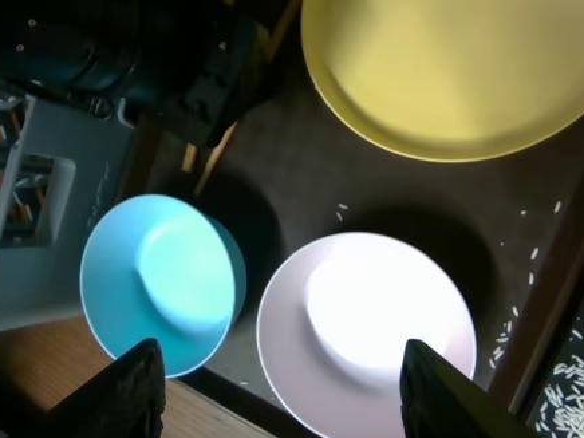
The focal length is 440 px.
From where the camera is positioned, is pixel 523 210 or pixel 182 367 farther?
pixel 182 367

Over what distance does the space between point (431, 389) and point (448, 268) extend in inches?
8.07

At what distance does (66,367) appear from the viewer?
14.32 inches

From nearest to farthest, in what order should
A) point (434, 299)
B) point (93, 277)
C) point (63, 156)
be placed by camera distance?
point (434, 299) → point (63, 156) → point (93, 277)

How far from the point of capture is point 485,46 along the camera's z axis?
26.0cm

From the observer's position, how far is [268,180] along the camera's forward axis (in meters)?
0.304

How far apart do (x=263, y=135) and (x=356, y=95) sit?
0.228ft

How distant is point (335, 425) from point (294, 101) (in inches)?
8.18

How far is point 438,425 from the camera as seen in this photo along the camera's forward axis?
0.075 meters

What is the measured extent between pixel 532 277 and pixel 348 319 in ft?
0.358

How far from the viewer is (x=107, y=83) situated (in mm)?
179

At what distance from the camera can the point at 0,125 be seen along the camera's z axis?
360mm

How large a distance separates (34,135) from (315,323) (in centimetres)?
20.8

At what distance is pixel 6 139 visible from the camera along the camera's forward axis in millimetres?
360

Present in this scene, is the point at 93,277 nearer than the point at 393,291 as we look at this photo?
No

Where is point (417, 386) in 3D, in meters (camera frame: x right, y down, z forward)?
(0.024, 0.032, 0.085)

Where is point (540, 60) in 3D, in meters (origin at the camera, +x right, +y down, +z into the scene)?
(0.141, -0.090, 0.250)

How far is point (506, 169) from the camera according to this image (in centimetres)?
25.9

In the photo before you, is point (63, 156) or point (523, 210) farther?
point (63, 156)

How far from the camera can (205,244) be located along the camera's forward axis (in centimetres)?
31.6

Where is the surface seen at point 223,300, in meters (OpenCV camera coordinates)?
(-0.050, 0.059, 0.313)

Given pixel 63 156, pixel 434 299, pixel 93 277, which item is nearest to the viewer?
pixel 434 299

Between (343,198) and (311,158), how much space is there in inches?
1.38
